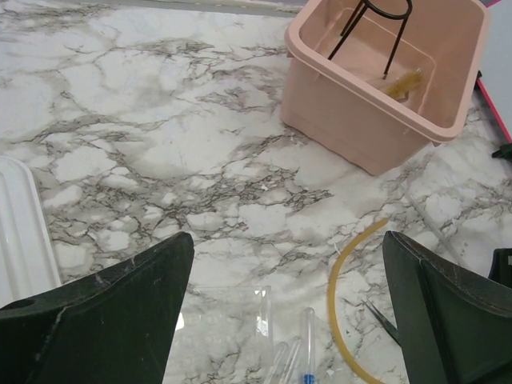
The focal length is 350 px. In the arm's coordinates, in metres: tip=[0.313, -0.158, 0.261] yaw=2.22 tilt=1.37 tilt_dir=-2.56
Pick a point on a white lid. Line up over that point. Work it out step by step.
White lid: at (10, 262)
Going straight down, the gripper lands at: (225, 320)
Offset right in the image ≈ -0.198 m
Offset up in the image ≈ 0.040 m
Image right, in the arm's axes = (cos(yaw), sin(yaw)) = (cos(2.22), sin(2.22)) = (-0.605, 0.797)
Image up, in the arm's axes = (-sin(yaw), cos(yaw)) = (-0.797, -0.605)
Move = offset right × image right + offset up × image up = -0.198 × (-0.605, 0.797) + 0.040 × (-0.797, -0.605) = (0.088, -0.182) m
Target = tip + move = (0.313, -0.158) + (0.088, -0.182) = (0.401, -0.340) m
Distance to move = √(0.088² + (-0.182)²) = 0.202 m
Lined up already (within 0.02 m)? 0.202 ≥ 0.02, so no
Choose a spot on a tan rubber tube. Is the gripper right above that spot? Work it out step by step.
Tan rubber tube: at (346, 354)
Going straight down, the gripper lands at: (225, 320)
Offset right in the image ≈ 0.133 m
Offset up in the image ≈ -0.030 m
Image right, in the arm's axes = (cos(yaw), sin(yaw)) = (cos(2.22), sin(2.22)) = (-0.605, 0.797)
Image up, in the arm's axes = (-sin(yaw), cos(yaw)) = (-0.797, -0.605)
Move = offset right × image right + offset up × image up = 0.133 × (-0.605, 0.797) + (-0.030) × (-0.797, -0.605) = (-0.057, 0.124) m
Target = tip + move = (0.313, -0.158) + (-0.057, 0.124) = (0.256, -0.034) m
Distance to move = √((-0.057)² + 0.124²) = 0.136 m
Lined up (within 0.02 m)? 0.136 ≥ 0.02, so no
